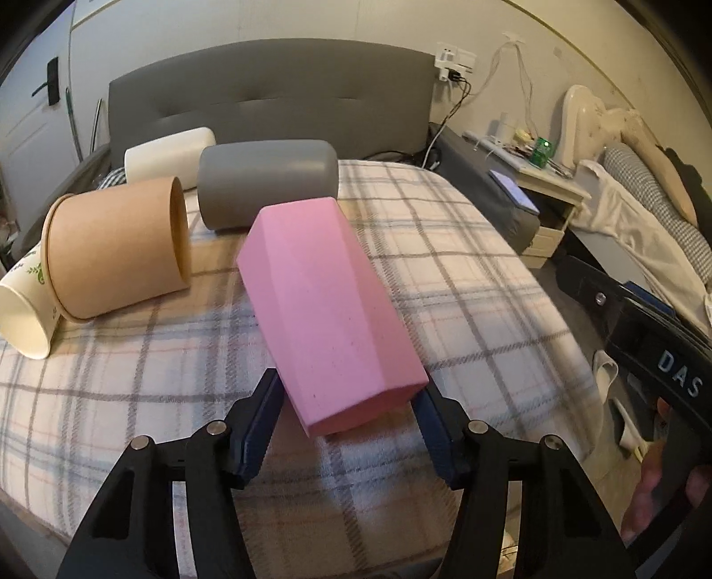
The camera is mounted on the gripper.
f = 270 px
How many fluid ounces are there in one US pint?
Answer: 16 fluid ounces
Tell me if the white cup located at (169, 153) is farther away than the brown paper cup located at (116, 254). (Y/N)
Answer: Y
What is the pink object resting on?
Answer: The plaid cloth
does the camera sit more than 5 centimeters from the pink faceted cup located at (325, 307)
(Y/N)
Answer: Y
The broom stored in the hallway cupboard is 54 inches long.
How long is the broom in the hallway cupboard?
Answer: 54 inches
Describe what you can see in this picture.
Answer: A black two-fingered gripper is held over a plaid-covered surface where a pink block, a grey cylinder and several cups lie on their sides, with a grey headboard-like backrest and a bed in the background.
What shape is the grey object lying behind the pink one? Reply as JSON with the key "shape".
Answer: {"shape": "cylinder"}
